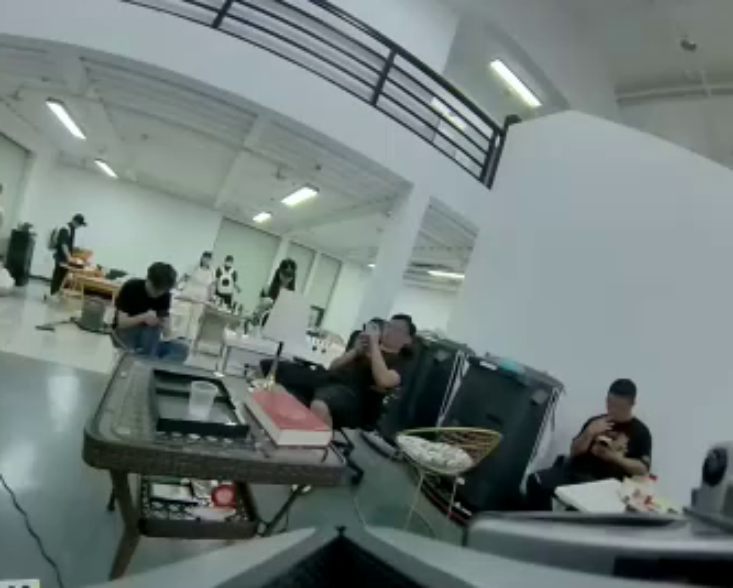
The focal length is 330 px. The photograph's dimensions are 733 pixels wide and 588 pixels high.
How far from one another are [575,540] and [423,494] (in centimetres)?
238.3

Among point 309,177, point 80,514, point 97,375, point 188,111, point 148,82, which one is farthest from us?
point 309,177

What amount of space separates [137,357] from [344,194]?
4.15 metres

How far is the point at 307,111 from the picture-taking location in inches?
105.31

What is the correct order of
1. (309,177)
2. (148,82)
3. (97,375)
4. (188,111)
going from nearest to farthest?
(97,375) → (148,82) → (188,111) → (309,177)

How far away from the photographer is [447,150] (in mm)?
3674

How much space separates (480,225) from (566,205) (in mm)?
1012

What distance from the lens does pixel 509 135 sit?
12.555 feet

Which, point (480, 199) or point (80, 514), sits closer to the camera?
point (80, 514)

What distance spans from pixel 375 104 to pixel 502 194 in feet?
5.36

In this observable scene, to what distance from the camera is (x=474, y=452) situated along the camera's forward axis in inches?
62.83

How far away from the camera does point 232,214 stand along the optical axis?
5.58 m

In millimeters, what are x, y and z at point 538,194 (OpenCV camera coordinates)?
(1693, -1023, 3217)

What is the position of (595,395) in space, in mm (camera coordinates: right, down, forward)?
(1685, 657, 2130)

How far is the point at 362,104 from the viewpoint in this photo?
2.90 meters

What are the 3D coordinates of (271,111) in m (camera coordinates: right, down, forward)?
(-0.727, -1.517, 2.585)

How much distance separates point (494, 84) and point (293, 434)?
4747 millimetres

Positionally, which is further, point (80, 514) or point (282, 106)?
point (282, 106)

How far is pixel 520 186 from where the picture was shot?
11.336 feet

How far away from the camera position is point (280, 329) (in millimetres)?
1092

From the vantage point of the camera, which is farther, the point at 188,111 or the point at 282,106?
the point at 188,111

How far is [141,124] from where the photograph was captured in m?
3.61

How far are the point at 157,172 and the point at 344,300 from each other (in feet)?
13.50
